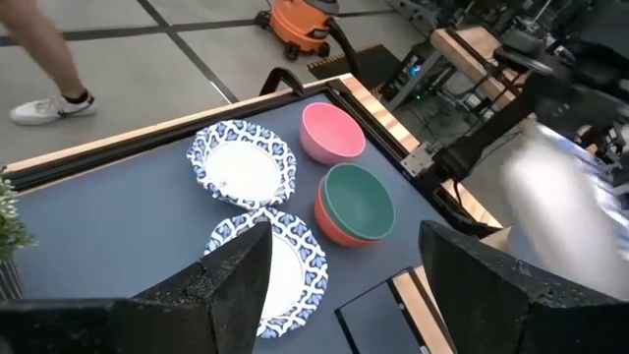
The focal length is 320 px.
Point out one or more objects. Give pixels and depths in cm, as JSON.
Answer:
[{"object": "teal bowl", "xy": [359, 202], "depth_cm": 62.9}, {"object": "pink bowl", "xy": [331, 132], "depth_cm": 72.9}]

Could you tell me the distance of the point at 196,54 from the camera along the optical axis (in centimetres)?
206.3

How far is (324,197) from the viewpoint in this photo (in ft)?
1.770

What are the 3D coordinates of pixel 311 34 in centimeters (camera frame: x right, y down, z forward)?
(-5.3, -118.7, 259.2)

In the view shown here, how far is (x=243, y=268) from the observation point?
0.074 m

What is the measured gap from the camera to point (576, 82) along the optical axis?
32.0 cm

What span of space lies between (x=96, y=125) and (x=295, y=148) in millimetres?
1227

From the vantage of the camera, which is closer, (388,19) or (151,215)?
(151,215)

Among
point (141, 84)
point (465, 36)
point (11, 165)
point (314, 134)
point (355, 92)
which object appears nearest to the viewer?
point (11, 165)

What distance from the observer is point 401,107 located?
9.185ft

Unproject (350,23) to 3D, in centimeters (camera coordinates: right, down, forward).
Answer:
(36.5, -174.8, 352.6)

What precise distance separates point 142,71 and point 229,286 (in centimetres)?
204.9

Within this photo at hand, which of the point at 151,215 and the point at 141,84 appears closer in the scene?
the point at 151,215

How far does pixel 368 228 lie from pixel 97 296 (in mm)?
425

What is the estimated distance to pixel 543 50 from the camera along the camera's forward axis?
344 mm

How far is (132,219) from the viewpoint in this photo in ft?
1.464

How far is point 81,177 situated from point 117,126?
1.231 metres

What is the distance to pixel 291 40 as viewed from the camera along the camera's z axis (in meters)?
2.579
